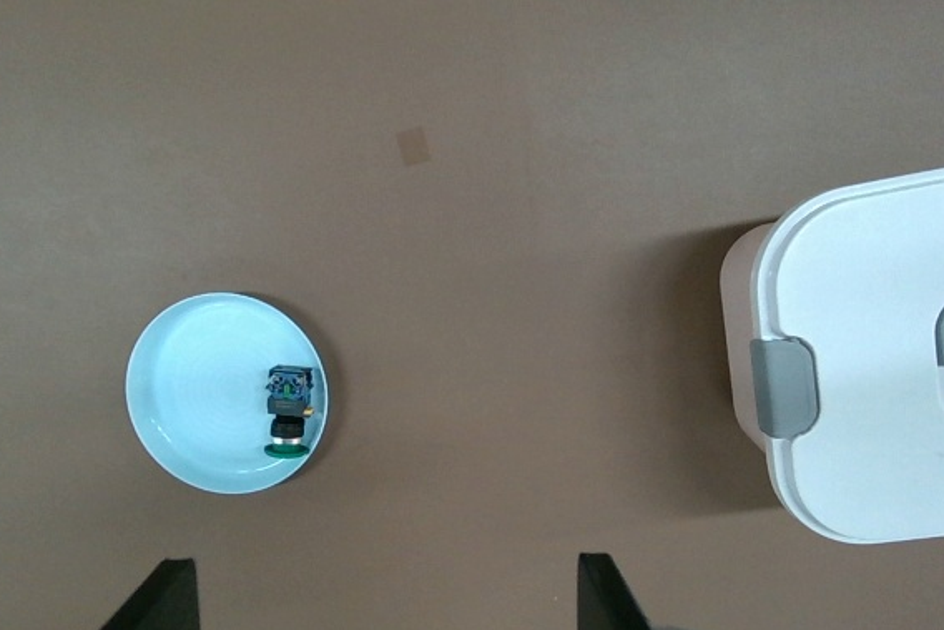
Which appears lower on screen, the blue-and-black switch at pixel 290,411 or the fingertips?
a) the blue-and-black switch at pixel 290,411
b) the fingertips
b
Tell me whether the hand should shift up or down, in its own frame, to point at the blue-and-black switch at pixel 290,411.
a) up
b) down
b
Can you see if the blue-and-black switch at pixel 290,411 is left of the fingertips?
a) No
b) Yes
b
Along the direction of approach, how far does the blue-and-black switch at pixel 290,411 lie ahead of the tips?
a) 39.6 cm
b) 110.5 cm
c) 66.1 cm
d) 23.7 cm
a
